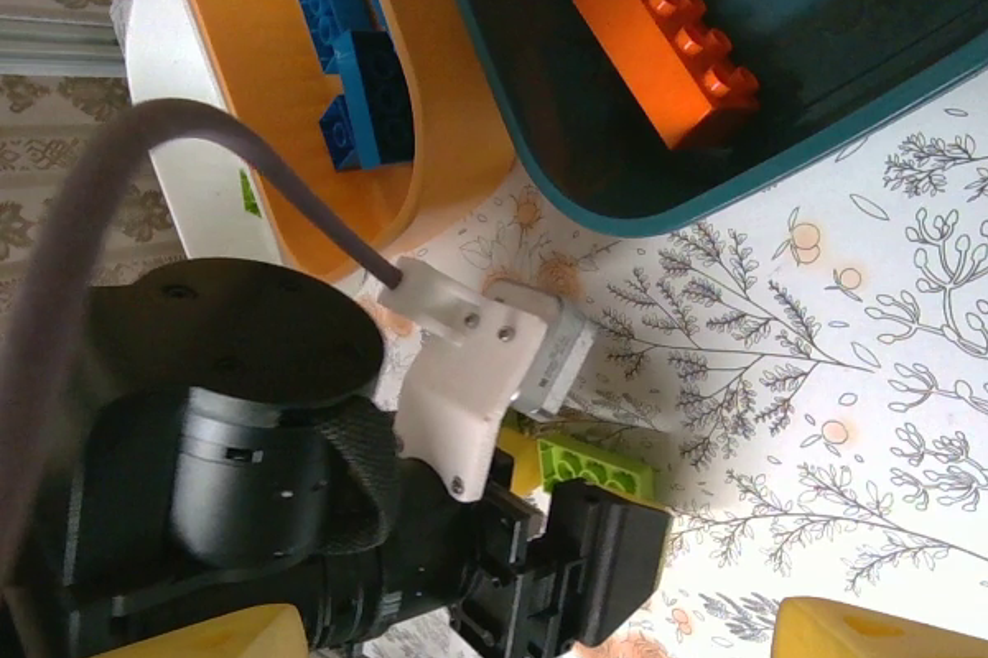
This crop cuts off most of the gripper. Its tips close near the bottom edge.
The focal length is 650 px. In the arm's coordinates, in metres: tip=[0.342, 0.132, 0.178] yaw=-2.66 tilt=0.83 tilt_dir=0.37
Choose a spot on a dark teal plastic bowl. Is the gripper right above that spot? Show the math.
Dark teal plastic bowl: pixel (843, 61)
Spot straight below the gripper: (924, 366)
Gap right in the image ≈ -0.035 m
Gap up in the image ≈ 0.088 m
Image right, in the arm's axes = (cos(yaw), sin(yaw)) = (cos(-2.66), sin(-2.66)) = (-0.886, -0.463)
Image up, in the arm's axes = (-sin(yaw), cos(yaw)) = (0.463, -0.886)
Move = gap right · image right + gap up · image up = -0.035 · (-0.886, -0.463) + 0.088 · (0.463, -0.886) = (0.072, -0.062) m
Target = tip + move = (0.342, 0.132) + (0.072, -0.062) = (0.414, 0.070) m
Length of the move = √(0.072² + (-0.062)²) = 0.095 m
Lined up (within 0.02 m)? 0.095 ≥ 0.02, so no
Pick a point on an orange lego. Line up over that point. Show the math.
Orange lego: pixel (671, 58)
Spot straight below the gripper: (924, 366)
Gap right in the image ≈ -0.074 m
Gap up in the image ≈ 0.090 m
Image right, in the arm's axes = (cos(yaw), sin(yaw)) = (cos(-2.66), sin(-2.66)) = (-0.886, -0.463)
Image up, in the arm's axes = (-sin(yaw), cos(yaw)) = (0.463, -0.886)
Move = gap right · image right + gap up · image up = -0.074 · (-0.886, -0.463) + 0.090 · (0.463, -0.886) = (0.107, -0.045) m
Target = tip + move = (0.342, 0.132) + (0.107, -0.045) = (0.449, 0.087) m
Length of the move = √(0.107² + (-0.045)²) = 0.116 m
Lined up before the move (within 0.02 m)? 0.116 ≥ 0.02, so no
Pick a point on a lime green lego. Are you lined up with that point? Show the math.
Lime green lego: pixel (568, 459)
Spot straight below the gripper: (924, 366)
Gap right in the image ≈ -0.139 m
Gap up in the image ≈ -0.076 m
Image right, in the arm's axes = (cos(yaw), sin(yaw)) = (cos(-2.66), sin(-2.66)) = (-0.886, -0.463)
Image up, in the arm's axes = (-sin(yaw), cos(yaw)) = (0.463, -0.886)
Move = gap right · image right + gap up · image up = -0.139 · (-0.886, -0.463) + (-0.076) · (0.463, -0.886) = (0.088, 0.132) m
Target = tip + move = (0.342, 0.132) + (0.088, 0.132) = (0.430, 0.264) m
Length of the move = √(0.088² + 0.132²) = 0.159 m
Lined up (within 0.02 m)? 0.159 ≥ 0.02, so no
